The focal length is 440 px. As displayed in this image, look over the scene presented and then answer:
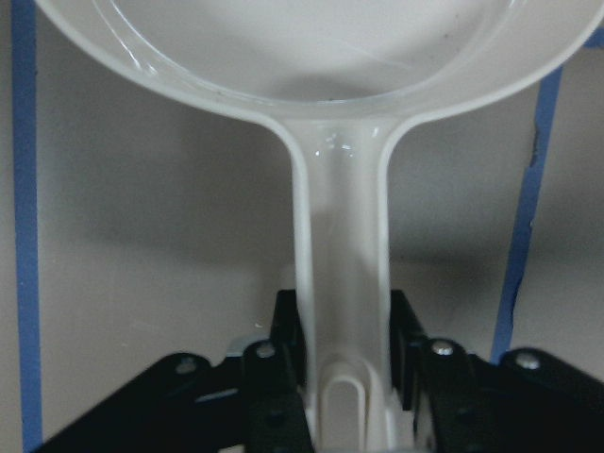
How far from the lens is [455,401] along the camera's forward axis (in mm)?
88

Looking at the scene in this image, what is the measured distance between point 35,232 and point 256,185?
0.105 m

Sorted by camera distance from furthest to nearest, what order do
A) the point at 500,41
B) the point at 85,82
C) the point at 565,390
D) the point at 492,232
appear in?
the point at 492,232, the point at 85,82, the point at 500,41, the point at 565,390

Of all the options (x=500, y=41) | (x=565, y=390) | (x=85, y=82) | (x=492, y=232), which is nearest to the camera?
(x=565, y=390)

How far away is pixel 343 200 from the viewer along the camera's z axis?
5.71 inches

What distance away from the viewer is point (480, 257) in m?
0.225

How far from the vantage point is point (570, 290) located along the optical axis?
0.759 feet

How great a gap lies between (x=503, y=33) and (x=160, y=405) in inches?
6.77

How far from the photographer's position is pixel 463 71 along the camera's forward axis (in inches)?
6.69

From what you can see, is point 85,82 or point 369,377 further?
point 85,82

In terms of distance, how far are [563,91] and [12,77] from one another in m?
0.264

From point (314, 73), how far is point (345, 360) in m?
0.114

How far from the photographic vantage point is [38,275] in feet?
0.674

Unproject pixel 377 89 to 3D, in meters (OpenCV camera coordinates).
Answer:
(0.030, -0.056, 0.181)

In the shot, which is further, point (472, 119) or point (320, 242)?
point (472, 119)

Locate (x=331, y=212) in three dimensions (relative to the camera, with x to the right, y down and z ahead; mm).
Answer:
(9, -4, 146)

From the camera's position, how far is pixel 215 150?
20.7cm

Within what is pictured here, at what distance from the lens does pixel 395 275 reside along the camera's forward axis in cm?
22.2

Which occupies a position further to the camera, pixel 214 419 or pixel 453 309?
pixel 453 309

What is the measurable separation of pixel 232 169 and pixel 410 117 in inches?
3.81

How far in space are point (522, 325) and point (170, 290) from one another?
0.183m

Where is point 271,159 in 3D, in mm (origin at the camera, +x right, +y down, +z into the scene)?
(-17, -32, 210)

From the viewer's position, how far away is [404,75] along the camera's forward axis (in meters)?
0.180
